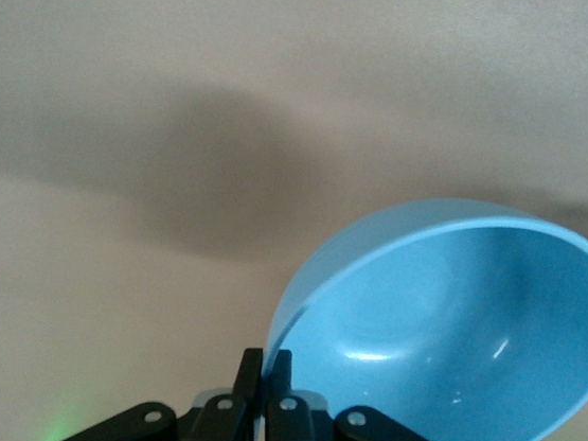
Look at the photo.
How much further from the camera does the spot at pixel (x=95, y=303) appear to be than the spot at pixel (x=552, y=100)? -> About 7.6 cm
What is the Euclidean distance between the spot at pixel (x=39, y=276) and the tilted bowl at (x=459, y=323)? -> About 34.6 cm
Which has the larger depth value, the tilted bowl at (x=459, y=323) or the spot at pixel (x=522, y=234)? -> The tilted bowl at (x=459, y=323)
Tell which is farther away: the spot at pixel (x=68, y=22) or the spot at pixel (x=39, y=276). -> The spot at pixel (x=39, y=276)
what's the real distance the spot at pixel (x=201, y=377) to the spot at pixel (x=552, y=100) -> About 40.3 cm
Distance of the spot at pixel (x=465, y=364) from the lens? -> About 18.8 cm
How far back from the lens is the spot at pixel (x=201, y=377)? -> About 42.7 cm
